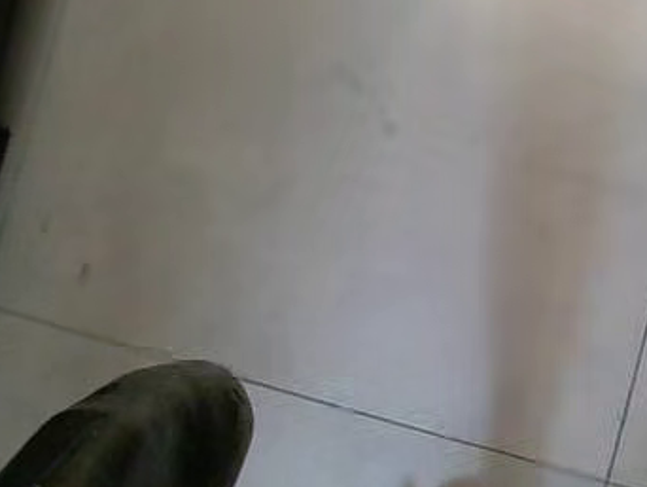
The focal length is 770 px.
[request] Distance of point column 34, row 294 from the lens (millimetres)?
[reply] 715 mm from the camera.
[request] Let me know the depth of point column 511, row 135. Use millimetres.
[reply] The camera is 623 mm from point column 511, row 135.
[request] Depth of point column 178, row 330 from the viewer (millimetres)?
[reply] Close to 683 mm.
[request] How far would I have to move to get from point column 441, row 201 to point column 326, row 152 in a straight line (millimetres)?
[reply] They're about 106 mm apart.
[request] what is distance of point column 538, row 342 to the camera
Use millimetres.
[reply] It's 608 mm away.
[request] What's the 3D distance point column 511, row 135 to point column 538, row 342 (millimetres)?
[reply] Around 170 mm, point to point.
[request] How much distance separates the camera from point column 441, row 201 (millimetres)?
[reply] It's 633 mm away.
